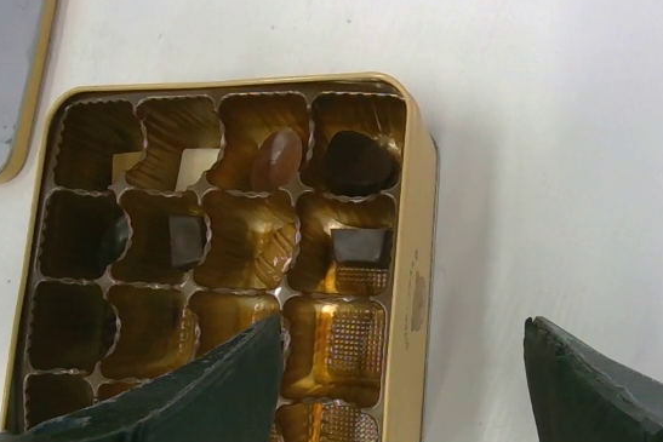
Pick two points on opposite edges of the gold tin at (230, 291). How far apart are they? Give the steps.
Real span ≈ 18.1 cm
Opposite edges: (25, 268), (427, 314)
Span in pixels = √((427 − 25)² + (314 − 268)²) = 405 px
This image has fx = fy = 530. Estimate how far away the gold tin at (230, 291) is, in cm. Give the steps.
Depth = focal length × real span ÷ span in pixels = 530 × 18.1 ÷ 405 = 23.7 cm
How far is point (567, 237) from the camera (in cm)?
23.5
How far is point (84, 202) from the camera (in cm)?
24.7
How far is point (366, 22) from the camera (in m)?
0.273
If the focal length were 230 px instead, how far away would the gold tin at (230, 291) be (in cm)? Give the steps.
Depth = focal length × real span ÷ span in pixels = 230 × 18.1 ÷ 405 = 10.3 cm
